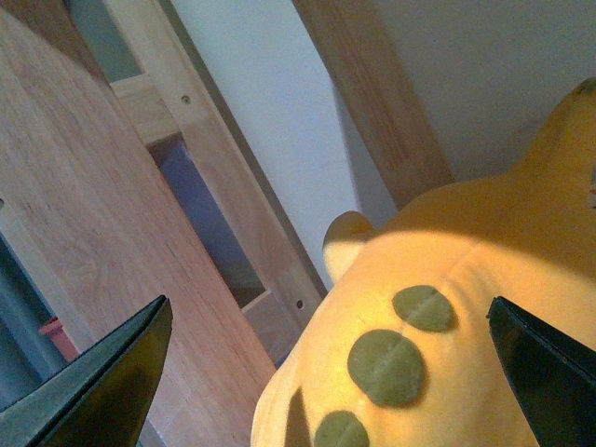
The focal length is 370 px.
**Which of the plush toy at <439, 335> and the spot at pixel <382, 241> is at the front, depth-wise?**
The plush toy at <439, 335>

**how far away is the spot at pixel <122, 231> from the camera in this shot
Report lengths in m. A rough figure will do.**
0.18 m

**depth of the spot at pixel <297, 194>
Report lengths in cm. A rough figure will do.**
52 cm

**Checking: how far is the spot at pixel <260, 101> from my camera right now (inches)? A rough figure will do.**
19 in

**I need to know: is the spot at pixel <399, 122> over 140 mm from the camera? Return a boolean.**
True

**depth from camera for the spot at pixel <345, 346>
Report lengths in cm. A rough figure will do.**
12 cm

